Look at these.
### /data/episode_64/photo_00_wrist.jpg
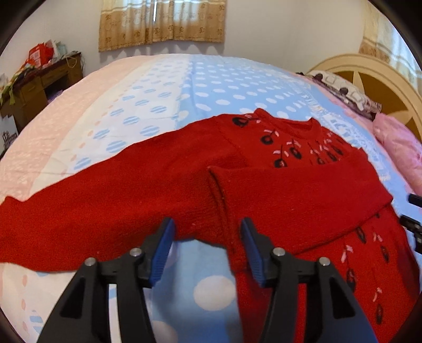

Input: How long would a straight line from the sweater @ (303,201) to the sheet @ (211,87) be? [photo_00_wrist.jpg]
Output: 35.0 cm
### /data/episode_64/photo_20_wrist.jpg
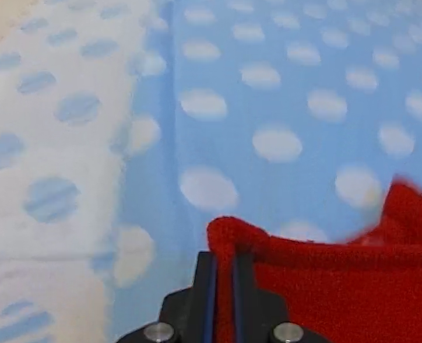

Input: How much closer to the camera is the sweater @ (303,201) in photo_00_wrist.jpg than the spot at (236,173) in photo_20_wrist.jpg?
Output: 4.4 cm
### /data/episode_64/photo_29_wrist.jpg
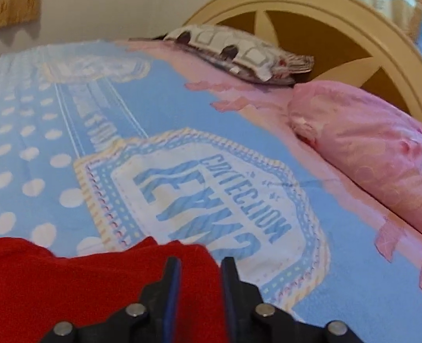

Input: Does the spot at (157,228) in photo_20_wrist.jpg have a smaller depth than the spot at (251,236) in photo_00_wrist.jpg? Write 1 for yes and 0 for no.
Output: 0
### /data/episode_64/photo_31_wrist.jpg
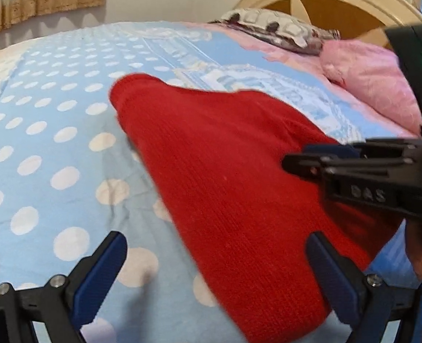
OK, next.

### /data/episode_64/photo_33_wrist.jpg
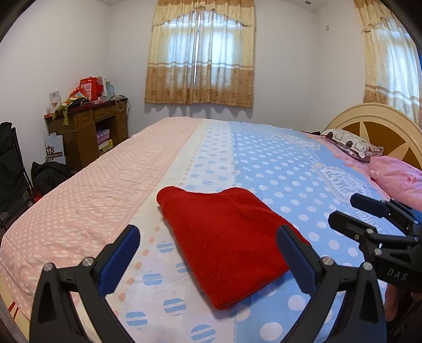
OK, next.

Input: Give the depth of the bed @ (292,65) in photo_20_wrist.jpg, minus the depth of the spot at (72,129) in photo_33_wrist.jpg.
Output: -86.7 cm
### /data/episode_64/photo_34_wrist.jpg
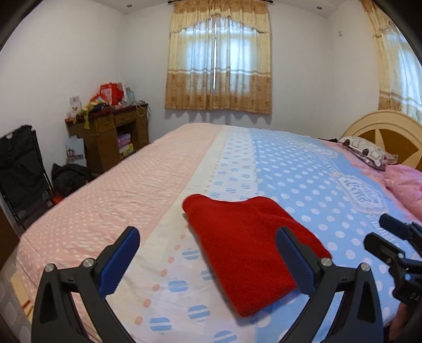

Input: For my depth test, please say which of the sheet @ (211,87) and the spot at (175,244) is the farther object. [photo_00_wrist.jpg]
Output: the sheet @ (211,87)
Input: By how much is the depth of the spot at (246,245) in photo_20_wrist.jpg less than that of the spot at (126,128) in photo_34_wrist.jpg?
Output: 184.8 cm
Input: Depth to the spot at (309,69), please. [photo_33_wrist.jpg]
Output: 175.1 cm
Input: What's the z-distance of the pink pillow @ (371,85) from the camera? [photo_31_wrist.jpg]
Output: 45.8 cm
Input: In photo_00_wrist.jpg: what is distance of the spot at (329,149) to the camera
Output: 23.7 cm
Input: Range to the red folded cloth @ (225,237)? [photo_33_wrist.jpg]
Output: 23.5 cm
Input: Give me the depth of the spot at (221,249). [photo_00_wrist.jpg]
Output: 12.3 cm
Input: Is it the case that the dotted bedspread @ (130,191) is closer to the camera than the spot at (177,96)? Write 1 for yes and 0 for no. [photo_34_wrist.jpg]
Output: 1
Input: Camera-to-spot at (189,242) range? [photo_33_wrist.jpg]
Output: 23.1 cm
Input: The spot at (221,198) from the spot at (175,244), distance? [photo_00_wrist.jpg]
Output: 5.7 cm
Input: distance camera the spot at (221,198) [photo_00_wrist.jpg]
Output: 14.3 cm
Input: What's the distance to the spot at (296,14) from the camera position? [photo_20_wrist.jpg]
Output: 35.0 cm
